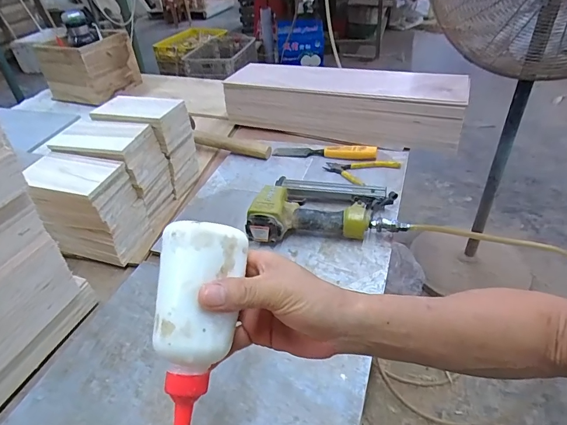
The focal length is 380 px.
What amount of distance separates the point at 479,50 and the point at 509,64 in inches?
4.95

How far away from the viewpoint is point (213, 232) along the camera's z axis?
26.4cm

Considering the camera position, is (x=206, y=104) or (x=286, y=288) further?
(x=206, y=104)

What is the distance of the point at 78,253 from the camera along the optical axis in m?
0.665

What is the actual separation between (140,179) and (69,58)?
75.1 centimetres

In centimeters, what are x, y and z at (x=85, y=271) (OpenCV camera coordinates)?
(-34.4, 10.2, 66.5)

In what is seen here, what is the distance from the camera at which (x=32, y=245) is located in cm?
46.7

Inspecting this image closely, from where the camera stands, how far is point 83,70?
1.176 m

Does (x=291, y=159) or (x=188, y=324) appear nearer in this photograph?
(x=188, y=324)

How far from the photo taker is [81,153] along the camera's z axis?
62.8 centimetres

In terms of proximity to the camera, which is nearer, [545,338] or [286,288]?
[286,288]

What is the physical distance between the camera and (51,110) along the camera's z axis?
1200 mm

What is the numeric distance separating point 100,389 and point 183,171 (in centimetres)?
42.5

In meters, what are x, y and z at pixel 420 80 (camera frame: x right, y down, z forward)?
(0.305, -0.293, 0.850)

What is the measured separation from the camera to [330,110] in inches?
34.46

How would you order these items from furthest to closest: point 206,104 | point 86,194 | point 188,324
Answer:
point 206,104, point 86,194, point 188,324

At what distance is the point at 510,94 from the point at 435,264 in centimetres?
158.7

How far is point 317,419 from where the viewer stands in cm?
42.8

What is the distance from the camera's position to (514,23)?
0.924m

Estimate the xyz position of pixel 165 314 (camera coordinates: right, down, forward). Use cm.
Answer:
(-7.9, 6.8, 25.5)

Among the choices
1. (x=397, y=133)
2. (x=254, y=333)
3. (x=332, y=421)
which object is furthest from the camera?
(x=397, y=133)

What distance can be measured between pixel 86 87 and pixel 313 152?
2.555ft

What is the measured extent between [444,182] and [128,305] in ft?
5.467
